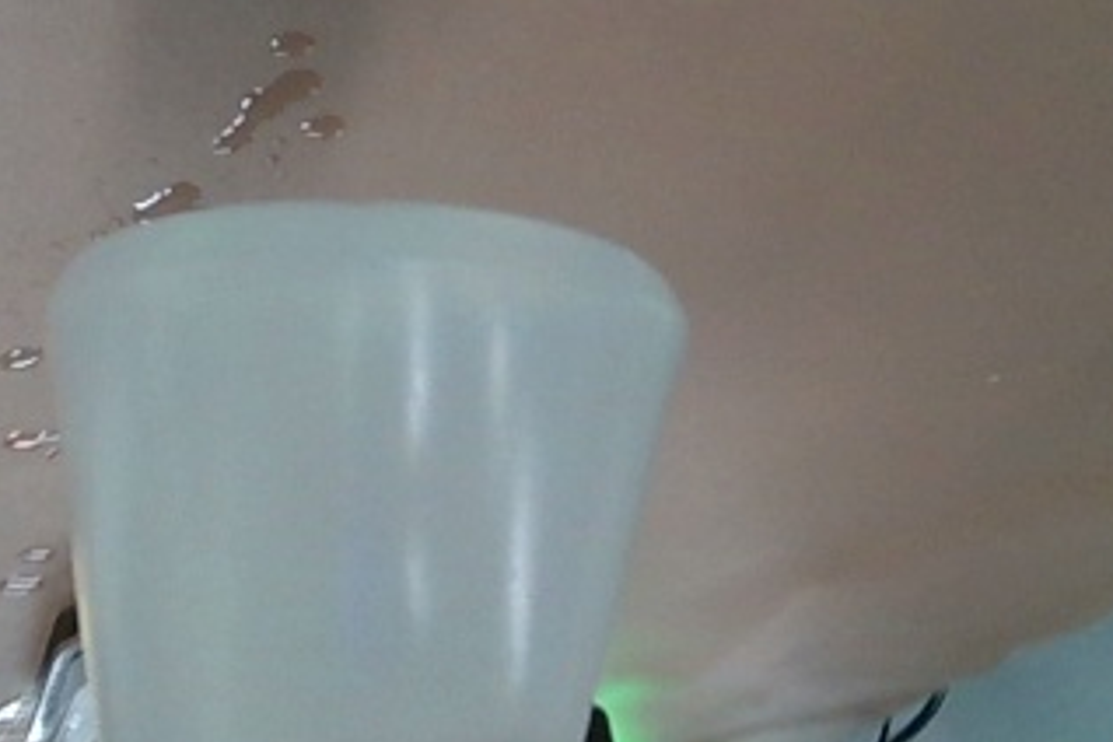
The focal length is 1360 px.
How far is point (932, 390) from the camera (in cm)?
57.9
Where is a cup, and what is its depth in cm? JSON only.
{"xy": [362, 425], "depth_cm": 12.7}
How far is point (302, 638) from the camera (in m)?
0.13
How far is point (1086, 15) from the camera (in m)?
0.37
